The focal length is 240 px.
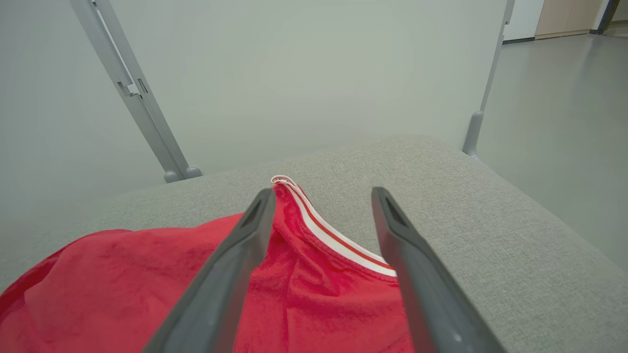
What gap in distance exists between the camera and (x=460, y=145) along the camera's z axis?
0.877m

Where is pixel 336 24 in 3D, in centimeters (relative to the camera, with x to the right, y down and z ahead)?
(5.5, -37.2, 58.9)

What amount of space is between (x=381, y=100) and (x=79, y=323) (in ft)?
2.466

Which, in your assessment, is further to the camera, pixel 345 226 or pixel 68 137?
pixel 68 137

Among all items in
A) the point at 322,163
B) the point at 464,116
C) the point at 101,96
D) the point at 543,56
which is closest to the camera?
the point at 322,163

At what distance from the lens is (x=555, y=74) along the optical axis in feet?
8.020

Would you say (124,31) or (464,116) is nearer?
(124,31)

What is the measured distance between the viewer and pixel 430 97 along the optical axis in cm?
74.8

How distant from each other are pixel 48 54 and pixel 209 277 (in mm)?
782

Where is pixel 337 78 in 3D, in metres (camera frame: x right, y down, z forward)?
(0.064, -0.266, 0.661)

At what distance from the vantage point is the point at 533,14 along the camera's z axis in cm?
315.8

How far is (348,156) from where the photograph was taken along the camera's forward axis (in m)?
0.434

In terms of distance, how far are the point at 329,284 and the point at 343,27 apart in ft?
1.995

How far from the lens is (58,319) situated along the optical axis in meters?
0.207

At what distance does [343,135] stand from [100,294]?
65.9 cm

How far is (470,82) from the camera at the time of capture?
0.747 meters

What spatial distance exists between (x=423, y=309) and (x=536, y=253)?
0.265 m

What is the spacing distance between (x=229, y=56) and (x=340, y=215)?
500 millimetres

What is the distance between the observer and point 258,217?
88 mm

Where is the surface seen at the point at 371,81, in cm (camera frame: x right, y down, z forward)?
(16.3, -26.7, 68.4)

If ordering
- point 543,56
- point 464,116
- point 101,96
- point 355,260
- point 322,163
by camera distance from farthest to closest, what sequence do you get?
point 543,56 > point 464,116 > point 101,96 > point 322,163 > point 355,260

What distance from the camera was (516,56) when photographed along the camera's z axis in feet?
10.229

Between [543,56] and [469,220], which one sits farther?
[543,56]
